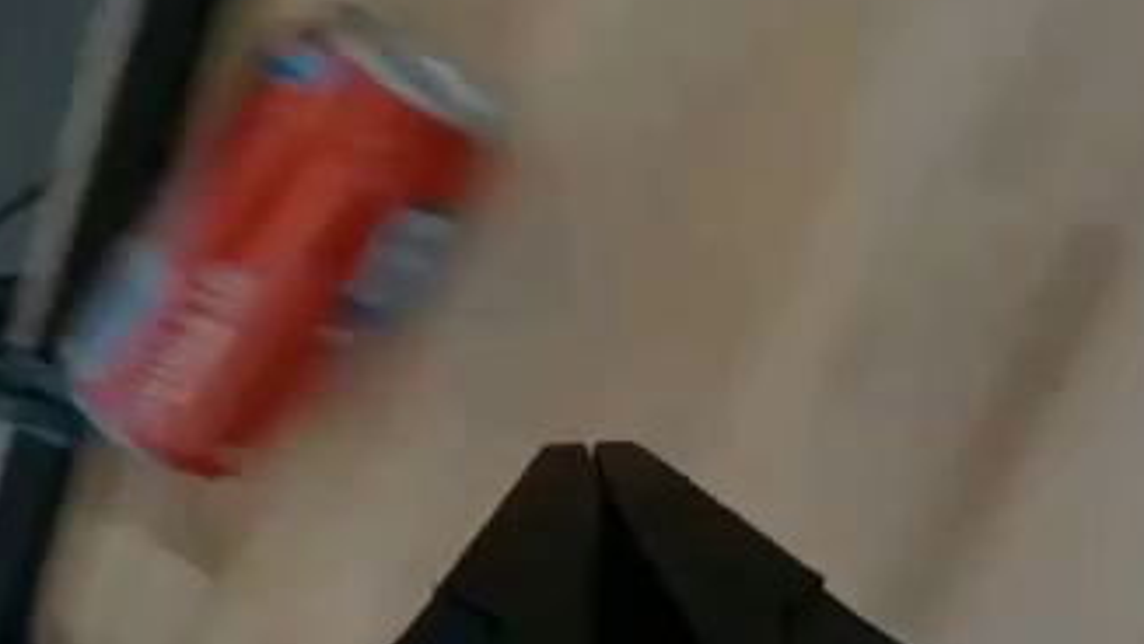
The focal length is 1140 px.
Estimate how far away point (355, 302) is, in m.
0.277
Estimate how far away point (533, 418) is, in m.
0.306
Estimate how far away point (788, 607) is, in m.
0.072
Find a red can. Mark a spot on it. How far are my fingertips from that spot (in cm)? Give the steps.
Where the fingertips would meet: at (578, 502), depth ≈ 11.0 cm
Red can: at (281, 257), depth ≈ 26.2 cm
Ahead = object depth - fingertip depth = 26.2 - 11.0 = 15.2 cm
Right of the fingertips ≈ -5.4 cm
Down from the fingertips ≈ -3.0 cm
Distance = √(ahead² + right² + down²) = √(15.2² + (-5.4)² + (-3.0)²) = 16.4 cm
